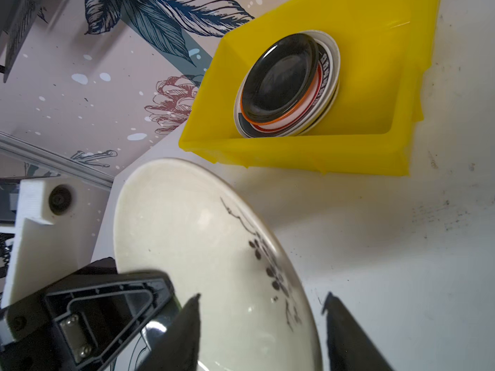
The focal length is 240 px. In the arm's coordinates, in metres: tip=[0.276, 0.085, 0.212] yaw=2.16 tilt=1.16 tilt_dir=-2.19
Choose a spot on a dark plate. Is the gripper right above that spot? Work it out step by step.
Dark plate: at (278, 82)
Going straight down, the gripper lands at: (288, 311)
Gap right in the picture ≈ -0.074 m
Gap up in the picture ≈ 0.326 m
Picture right, in the arm's axes = (cos(yaw), sin(yaw)) = (cos(2.16), sin(2.16)) = (-0.556, 0.831)
Picture up, in the arm's axes = (-sin(yaw), cos(yaw)) = (-0.831, -0.556)
Move = gap right · picture right + gap up · picture up = -0.074 · (-0.556, 0.831) + 0.326 · (-0.831, -0.556) = (-0.230, -0.243) m
Goal = tip + move = (0.276, 0.085) + (-0.230, -0.243) = (0.046, -0.158) m
Length of the move = √((-0.230)² + (-0.243)²) = 0.335 m
Lined up (within 0.02 m)? 0.335 ≥ 0.02, so no
